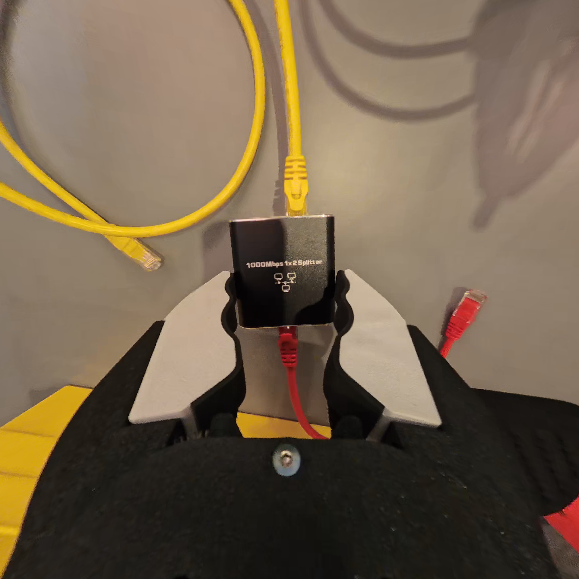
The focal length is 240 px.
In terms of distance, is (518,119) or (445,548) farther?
(518,119)

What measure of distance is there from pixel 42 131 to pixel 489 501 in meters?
0.26

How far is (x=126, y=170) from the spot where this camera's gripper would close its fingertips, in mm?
125

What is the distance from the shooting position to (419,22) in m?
0.13

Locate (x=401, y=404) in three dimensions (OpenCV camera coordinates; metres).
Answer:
(0.030, 0.030, 0.064)

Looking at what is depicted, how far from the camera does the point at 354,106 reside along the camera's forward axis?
14.6cm

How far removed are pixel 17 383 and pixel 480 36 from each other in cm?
41.2

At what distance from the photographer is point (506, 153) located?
15.4 cm

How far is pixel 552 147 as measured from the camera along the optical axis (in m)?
0.15

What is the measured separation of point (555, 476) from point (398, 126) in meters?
0.32

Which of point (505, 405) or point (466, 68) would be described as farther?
point (505, 405)

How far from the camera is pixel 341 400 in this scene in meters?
0.07

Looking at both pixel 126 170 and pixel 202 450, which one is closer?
pixel 202 450

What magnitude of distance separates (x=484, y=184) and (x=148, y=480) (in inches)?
8.64

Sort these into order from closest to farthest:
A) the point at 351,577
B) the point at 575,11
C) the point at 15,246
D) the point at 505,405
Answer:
the point at 351,577
the point at 575,11
the point at 15,246
the point at 505,405

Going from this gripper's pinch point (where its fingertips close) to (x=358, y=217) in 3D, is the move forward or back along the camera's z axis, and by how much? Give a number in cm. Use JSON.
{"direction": "forward", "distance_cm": 2.3}

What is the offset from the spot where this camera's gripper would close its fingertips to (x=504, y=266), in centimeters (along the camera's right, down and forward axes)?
(15.8, -0.8, 3.3)

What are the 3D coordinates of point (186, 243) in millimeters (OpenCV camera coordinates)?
(-73, -32, 172)

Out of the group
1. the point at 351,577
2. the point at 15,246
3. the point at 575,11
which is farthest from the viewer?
the point at 15,246

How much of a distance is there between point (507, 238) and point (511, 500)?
18.2 cm

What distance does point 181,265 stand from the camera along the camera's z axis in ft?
0.58

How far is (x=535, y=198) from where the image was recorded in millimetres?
162

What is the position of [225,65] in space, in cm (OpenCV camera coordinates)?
(-3.7, -12.9, 14.0)

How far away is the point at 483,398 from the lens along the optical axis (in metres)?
0.20

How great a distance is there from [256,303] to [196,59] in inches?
5.67

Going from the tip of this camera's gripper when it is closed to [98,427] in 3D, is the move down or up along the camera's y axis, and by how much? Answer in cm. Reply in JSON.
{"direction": "down", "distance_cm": 4.1}

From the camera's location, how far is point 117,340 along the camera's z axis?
19.6 cm
